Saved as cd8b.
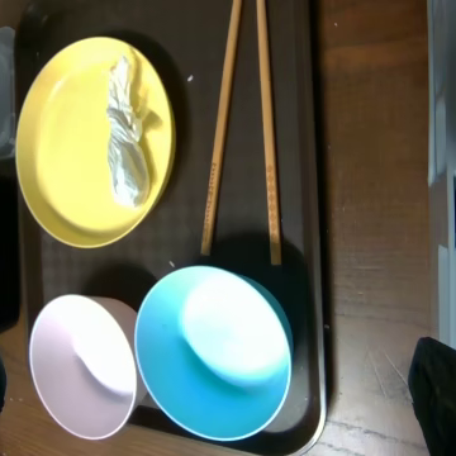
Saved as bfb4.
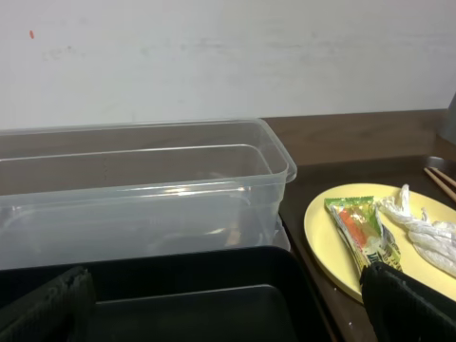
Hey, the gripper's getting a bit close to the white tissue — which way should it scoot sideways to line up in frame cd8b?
Left

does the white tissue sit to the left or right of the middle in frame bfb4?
Right

